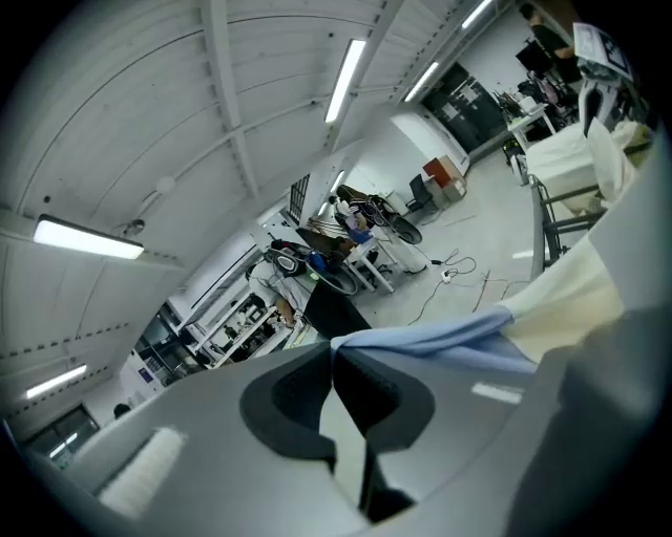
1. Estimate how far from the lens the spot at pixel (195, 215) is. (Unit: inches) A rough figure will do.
That's 78 inches.
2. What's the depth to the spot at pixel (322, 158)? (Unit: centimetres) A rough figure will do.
It's roughly 321 centimetres from the lens.
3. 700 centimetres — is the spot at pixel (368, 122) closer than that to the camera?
yep
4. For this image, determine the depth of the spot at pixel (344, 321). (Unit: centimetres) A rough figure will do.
It's roughly 124 centimetres from the lens.
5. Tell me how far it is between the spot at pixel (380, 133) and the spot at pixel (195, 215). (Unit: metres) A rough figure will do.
They're about 4.31 metres apart.
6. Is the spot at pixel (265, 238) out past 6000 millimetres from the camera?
nope
